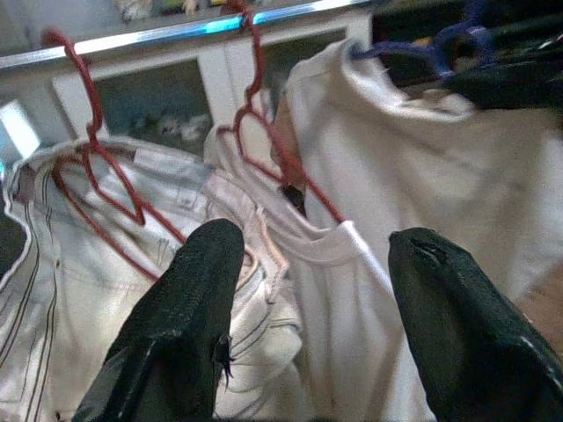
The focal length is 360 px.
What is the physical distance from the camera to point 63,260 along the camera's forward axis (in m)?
0.334

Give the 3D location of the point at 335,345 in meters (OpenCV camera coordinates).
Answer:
(0.044, 0.116, 0.311)

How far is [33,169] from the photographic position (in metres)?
0.323

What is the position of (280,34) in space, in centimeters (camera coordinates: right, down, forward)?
(-1.2, -42.1, 83.8)

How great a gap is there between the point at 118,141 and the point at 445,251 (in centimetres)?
34.5

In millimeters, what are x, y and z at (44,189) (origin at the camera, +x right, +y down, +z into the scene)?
(-227, -22, 334)

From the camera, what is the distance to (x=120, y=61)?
2.602 feet

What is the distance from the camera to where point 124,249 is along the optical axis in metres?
0.352

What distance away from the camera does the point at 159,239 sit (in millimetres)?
355

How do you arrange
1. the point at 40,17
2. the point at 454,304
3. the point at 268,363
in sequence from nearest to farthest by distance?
the point at 454,304 < the point at 268,363 < the point at 40,17

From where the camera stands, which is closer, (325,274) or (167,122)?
(325,274)

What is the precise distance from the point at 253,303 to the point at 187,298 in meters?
0.177

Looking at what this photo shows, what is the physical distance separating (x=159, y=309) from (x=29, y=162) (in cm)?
33.6

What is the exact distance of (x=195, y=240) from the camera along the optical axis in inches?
3.39

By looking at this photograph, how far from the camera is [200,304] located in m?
0.065

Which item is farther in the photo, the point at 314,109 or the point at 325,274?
the point at 314,109

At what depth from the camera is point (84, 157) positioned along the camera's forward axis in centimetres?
34.1

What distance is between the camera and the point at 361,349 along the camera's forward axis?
285mm

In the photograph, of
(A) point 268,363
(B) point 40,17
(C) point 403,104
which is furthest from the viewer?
(B) point 40,17

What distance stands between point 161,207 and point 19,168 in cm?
12.5

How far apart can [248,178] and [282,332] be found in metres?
0.152

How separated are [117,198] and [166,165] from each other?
0.059 m

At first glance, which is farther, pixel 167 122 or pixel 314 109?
pixel 167 122
